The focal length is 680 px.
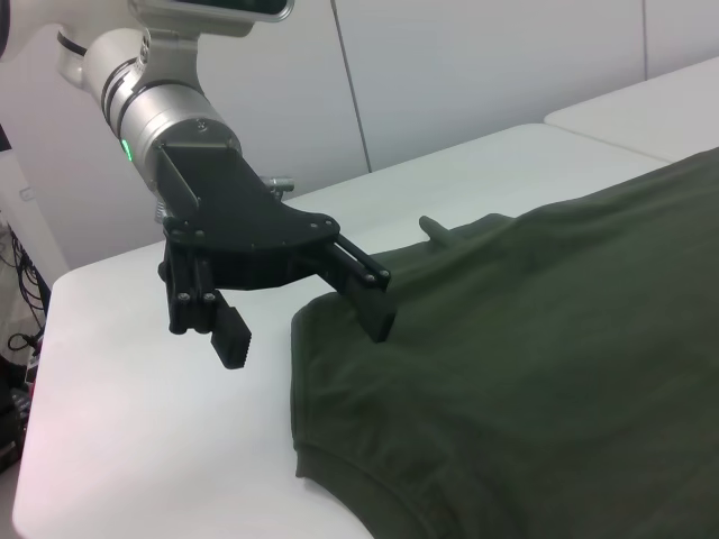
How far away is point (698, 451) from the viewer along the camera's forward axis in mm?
332

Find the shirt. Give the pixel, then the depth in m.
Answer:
[539, 359], 0.419 m

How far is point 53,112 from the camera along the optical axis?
74.0 cm

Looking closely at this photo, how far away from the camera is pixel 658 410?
0.36 m

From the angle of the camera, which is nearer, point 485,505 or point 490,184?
point 485,505

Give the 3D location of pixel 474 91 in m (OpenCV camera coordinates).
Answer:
(0.139, -0.232, 0.874)

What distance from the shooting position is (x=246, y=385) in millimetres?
464

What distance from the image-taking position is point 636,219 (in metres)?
0.55

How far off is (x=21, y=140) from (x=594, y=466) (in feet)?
2.22

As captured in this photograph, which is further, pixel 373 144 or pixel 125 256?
pixel 373 144

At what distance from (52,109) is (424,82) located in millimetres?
431

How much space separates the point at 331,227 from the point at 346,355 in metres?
0.16

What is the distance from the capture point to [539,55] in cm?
87.7

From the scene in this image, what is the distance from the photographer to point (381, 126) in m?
0.87

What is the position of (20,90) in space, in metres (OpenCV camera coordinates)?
(-0.363, -0.192, 0.723)

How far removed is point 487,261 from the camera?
53.8 cm

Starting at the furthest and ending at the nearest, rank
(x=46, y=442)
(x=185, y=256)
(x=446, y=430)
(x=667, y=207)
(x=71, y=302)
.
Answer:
(x=71, y=302), (x=667, y=207), (x=46, y=442), (x=446, y=430), (x=185, y=256)

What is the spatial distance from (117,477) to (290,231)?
0.20m
